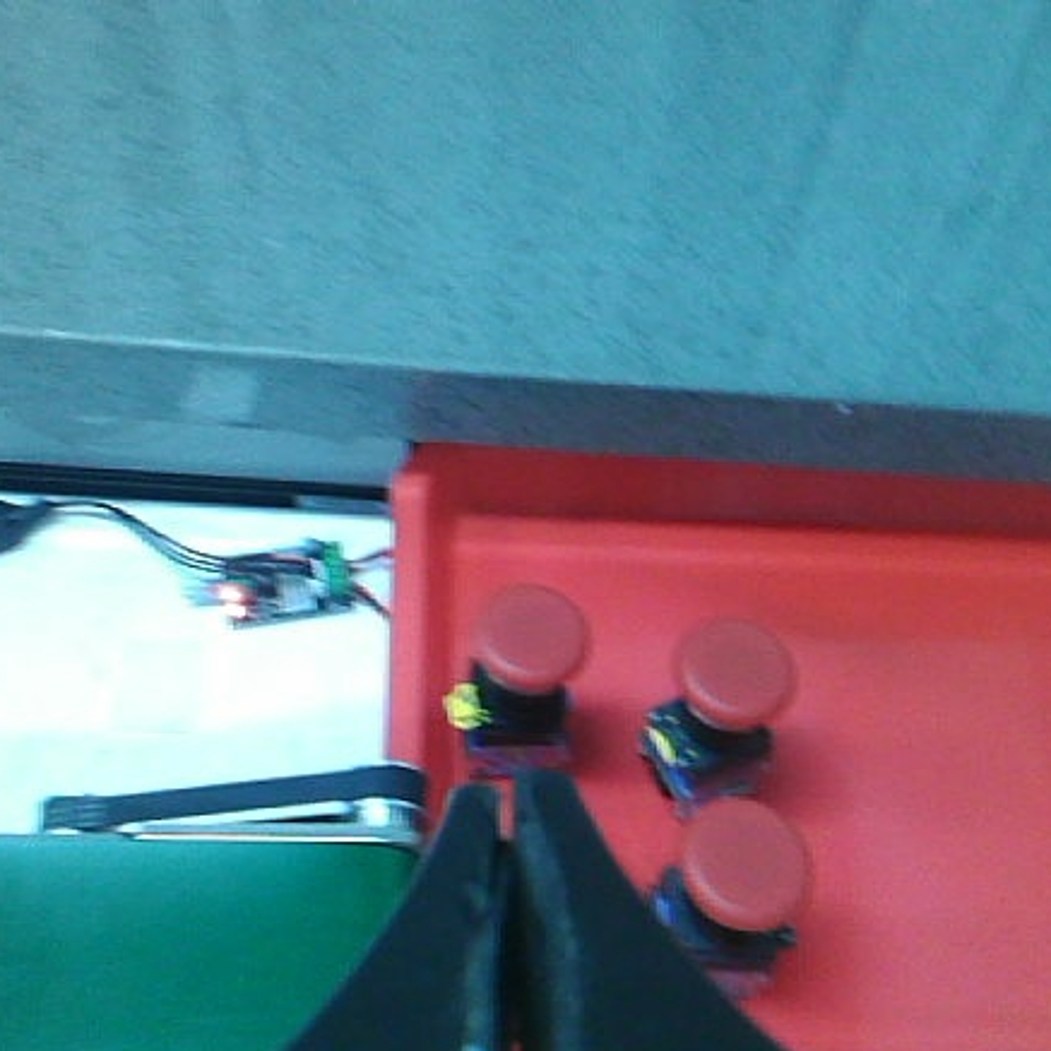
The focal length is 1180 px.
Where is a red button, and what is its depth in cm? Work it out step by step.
Position in the image: (744, 864)
Opposite edges: (684, 855), (812, 876)
Span in the image = sqrt((812 - 684)^2 + (876 - 855)^2) = 130 px
Actual span ≈ 3.6 cm
Depth = focal length * actual span / span in the image = 1180 * 3.6 / 130 = 32.7 cm
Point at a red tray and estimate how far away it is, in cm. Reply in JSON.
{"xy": [1028, 732], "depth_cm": 45.2}
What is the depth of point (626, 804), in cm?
42.2
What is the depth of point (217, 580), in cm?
46.6
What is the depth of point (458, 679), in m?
0.443
